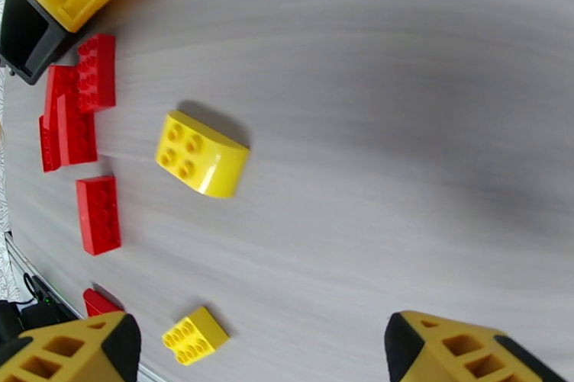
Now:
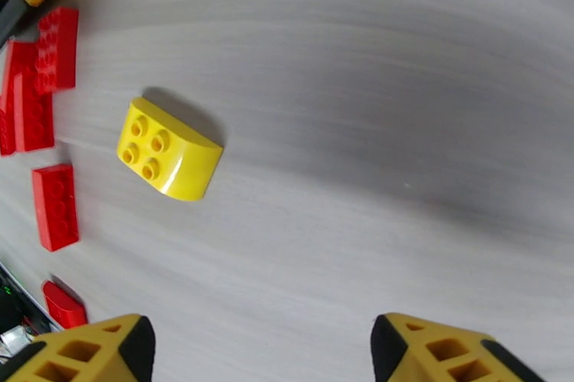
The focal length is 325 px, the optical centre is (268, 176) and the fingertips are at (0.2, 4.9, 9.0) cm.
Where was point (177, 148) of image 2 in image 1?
[209, 150]
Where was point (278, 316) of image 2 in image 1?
[305, 305]
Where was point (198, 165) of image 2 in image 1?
[228, 165]
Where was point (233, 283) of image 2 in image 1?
[263, 274]
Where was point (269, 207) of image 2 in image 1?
[293, 199]
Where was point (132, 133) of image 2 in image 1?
[169, 139]
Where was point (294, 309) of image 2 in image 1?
[319, 297]
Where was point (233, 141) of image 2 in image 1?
[258, 142]
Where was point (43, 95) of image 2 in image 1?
[85, 113]
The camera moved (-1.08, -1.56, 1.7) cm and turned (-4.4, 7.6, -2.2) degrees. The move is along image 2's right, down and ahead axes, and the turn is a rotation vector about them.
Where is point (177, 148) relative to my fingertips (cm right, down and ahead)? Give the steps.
In image 1: (209, 150)
Lens distortion: small
Without the rotation = (209, 150) rotated by (4.4, -7.6, 2.2) degrees = (164, 120)
Parallax in y = 120 - 148 = -28 px
Pixels from centre = 120 - 176 = -56 px
Depth = (focal length × move down - pixels from centre × move ahead) / parallax = (325 × (-1.56) - (-56) × 1.7) / (-28) = (-507 - (-95.2)) / (-28) = -411.8 / (-28) = 14.7 cm
Right of the camera = (x - centre x) × depth / focal length = (177 - 268) × 14.7 / 325 = -4.1 cm
Down from the camera = (y - centre y) × depth / focal length = (148 - 176) × 14.7 / 325 = -1.3 cm
Offset = (right, down, depth) - fingertips = (-4.1, -1.3, 14.7) - (0.2, 4.9, 9.0) = (-4.3, -6.2, 5.7) cm
Between the fingers? no
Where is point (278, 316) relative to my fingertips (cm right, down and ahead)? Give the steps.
In image 1: (305, 305)
Lens distortion: small
Without the rotation = (305, 305) rotated by (4.4, -7.6, 2.2) degrees = (257, 277)
Parallax in y = 277 - 316 = -39 px
Pixels from centre = 277 - 176 = 101 px
Depth = (focal length × move down - pixels from centre × move ahead) / parallax = (325 × (-1.56) - 101 × 1.7) / (-39) = (-507 - 171.7) / (-39) = -678.7 / (-39) = 17.4 cm
Right of the camera ≈ 0.6 cm
Down from the camera ≈ 8.1 cm
Offset = (right, down, depth) - fingertips = (0.6, 8.1, 17.4) - (0.2, 4.9, 9.0) = (0.4, 3.2, 8.4) cm
Between the fingers? no
